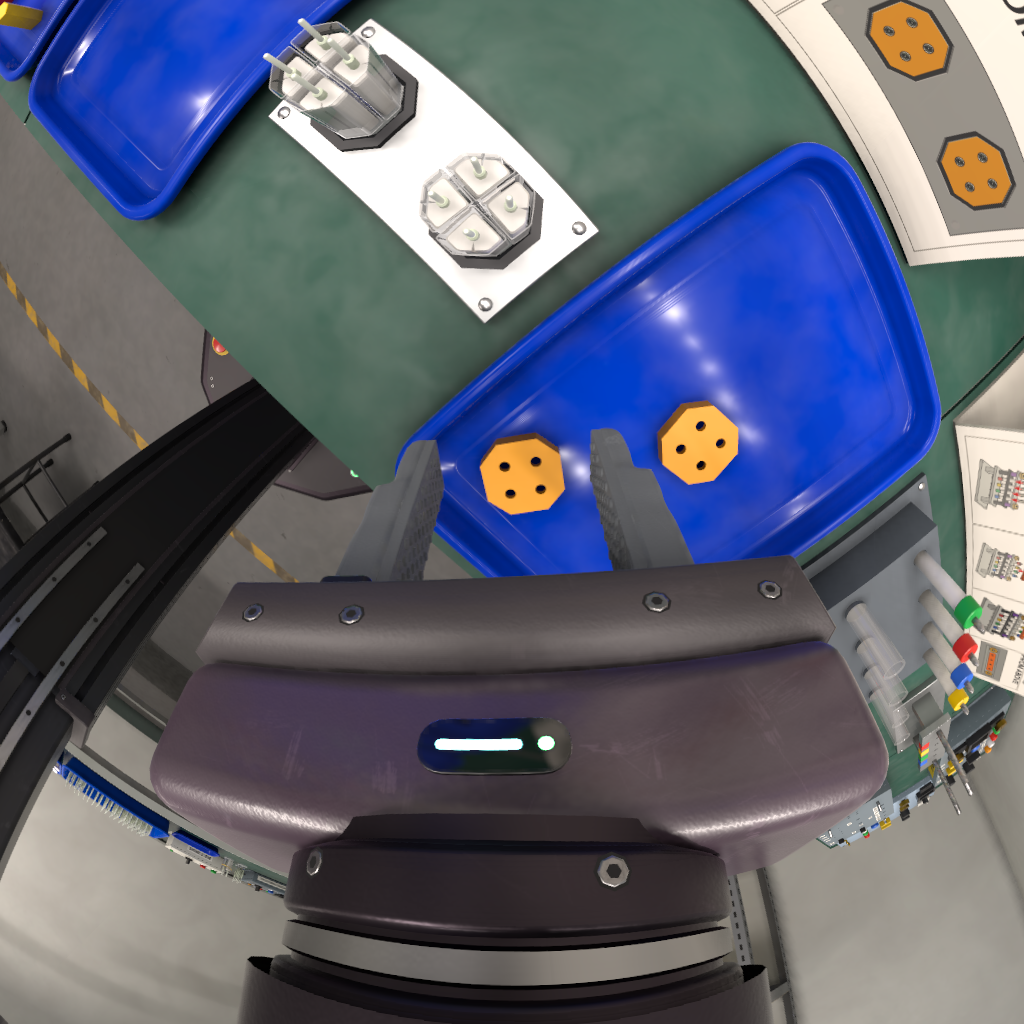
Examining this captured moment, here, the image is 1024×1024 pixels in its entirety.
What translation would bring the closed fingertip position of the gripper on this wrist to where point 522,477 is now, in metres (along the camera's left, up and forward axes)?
(-0.004, -0.001, 0.079)

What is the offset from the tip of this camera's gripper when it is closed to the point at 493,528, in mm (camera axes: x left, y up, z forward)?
(12, -29, 107)

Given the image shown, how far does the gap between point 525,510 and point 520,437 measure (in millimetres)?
41

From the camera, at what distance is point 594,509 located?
0.262 meters

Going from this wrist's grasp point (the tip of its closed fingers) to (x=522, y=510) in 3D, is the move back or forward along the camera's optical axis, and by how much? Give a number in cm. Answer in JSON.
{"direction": "forward", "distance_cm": 9.0}

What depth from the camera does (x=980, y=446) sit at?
0.679ft

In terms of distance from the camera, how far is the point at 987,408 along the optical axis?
21.0cm

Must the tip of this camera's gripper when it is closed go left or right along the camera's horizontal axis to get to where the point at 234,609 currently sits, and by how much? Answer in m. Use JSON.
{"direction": "left", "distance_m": 0.054}

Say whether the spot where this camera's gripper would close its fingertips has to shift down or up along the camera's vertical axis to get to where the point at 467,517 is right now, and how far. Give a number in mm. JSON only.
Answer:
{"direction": "down", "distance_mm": 22}

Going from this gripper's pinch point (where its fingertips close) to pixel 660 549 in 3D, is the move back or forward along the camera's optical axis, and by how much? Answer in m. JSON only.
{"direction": "back", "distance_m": 0.063}

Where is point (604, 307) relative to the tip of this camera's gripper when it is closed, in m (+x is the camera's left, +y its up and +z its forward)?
(-0.043, 0.079, 0.040)

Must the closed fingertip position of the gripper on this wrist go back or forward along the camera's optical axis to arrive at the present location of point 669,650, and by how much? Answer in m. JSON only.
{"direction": "back", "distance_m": 0.100}

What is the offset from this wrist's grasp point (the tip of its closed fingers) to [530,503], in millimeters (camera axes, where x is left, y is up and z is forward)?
(-9, -14, 87)

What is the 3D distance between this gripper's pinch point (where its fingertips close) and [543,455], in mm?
75

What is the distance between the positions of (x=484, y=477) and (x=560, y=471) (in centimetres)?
4.0

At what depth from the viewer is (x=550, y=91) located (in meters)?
0.150

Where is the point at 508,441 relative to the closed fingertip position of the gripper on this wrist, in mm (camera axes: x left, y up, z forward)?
(3, 17, 71)

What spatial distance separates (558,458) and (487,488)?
41mm

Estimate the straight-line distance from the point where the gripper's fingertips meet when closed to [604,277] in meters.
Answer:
0.093

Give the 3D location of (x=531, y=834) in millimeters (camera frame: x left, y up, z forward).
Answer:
(-2, -32, 39)
